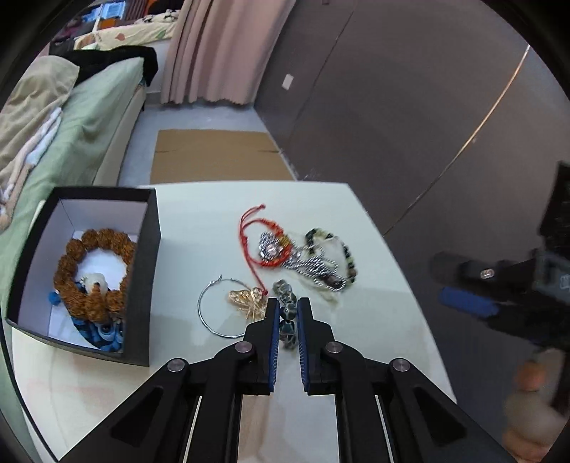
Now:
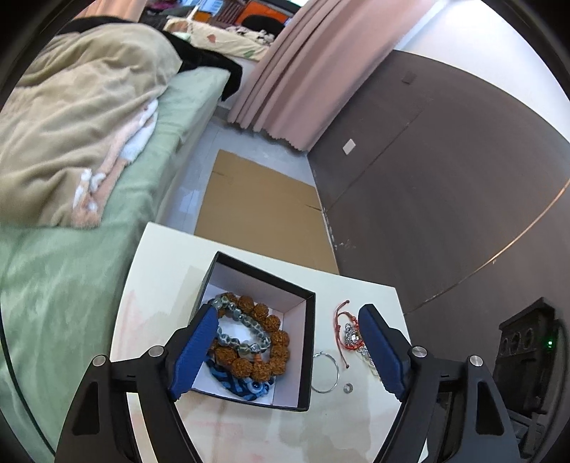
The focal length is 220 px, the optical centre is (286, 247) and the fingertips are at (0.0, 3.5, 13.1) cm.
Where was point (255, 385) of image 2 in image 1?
[104, 328]
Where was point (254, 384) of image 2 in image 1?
[102, 327]
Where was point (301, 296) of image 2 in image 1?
[143, 200]
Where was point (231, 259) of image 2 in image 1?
[68, 188]
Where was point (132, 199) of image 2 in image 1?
[34, 192]
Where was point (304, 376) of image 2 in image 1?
[132, 302]
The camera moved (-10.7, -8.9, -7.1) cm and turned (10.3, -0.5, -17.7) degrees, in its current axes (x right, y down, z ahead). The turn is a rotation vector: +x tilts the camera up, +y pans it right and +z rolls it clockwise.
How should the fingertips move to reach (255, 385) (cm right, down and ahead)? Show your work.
Match in image 1: (104, 328)
Lens distortion: too large to triangulate
Depth by eye ≈ 16.7 cm
Right of the camera ≈ -2.8 cm
Down from the camera ≈ 12.3 cm
Offset = (right, down, depth) − fingertips = (-2.8, 12.3, 16.7) − (0.0, 3.5, 13.1) = (-2.8, 8.8, 3.6) cm
Between the fingers? no
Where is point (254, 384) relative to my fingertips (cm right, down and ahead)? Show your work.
Match in image 1: (102, 327)
Lens distortion: too large to triangulate
Depth by eye ≈ 16.7 cm
Right of the camera ≈ -2.9 cm
Down from the camera ≈ 12.2 cm
Offset = (right, down, depth) − fingertips = (-2.9, 12.2, 16.7) − (0.0, 3.5, 13.1) = (-2.9, 8.7, 3.6) cm
Between the fingers? no
